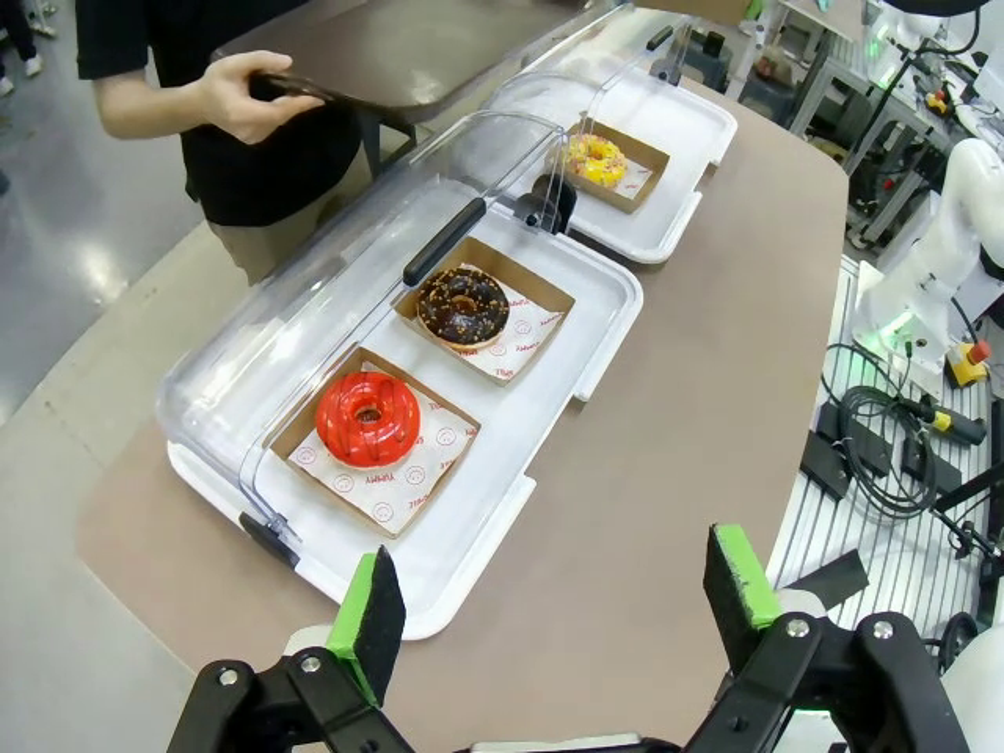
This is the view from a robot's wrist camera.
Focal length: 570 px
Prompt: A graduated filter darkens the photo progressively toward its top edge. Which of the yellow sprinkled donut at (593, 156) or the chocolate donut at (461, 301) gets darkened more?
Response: The yellow sprinkled donut.

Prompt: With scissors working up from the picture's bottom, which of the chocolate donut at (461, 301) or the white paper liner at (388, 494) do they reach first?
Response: The white paper liner.

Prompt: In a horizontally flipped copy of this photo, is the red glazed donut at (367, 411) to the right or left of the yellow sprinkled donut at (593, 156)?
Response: Right.

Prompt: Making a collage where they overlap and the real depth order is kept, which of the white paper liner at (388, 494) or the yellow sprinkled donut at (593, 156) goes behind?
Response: The yellow sprinkled donut.

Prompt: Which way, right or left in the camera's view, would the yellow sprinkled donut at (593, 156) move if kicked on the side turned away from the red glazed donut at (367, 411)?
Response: Left.

